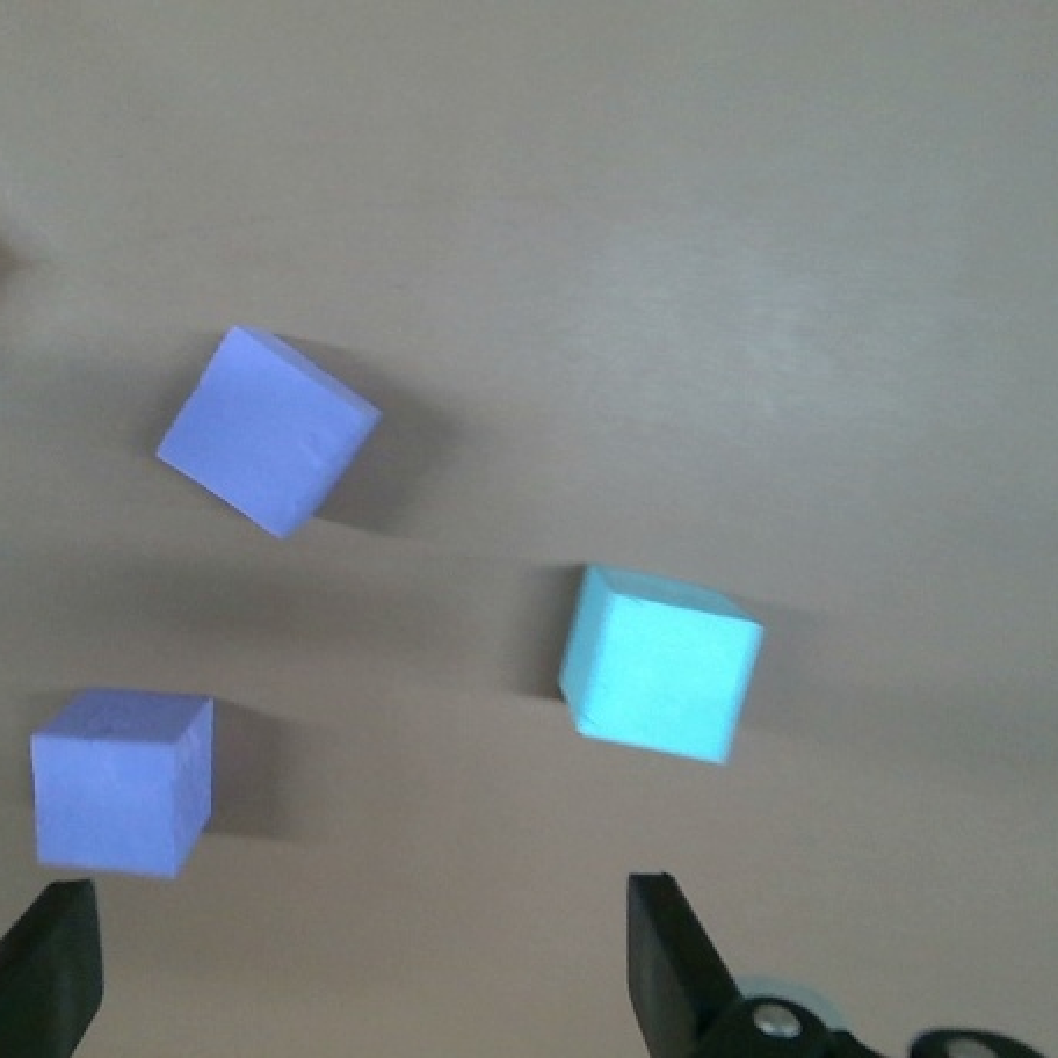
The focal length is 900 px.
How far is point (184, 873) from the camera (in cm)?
44.7
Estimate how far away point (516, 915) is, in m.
0.441
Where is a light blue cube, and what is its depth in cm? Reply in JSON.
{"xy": [660, 660], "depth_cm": 34.9}
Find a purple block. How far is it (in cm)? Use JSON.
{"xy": [267, 430], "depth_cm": 34.0}
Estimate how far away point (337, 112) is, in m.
0.373
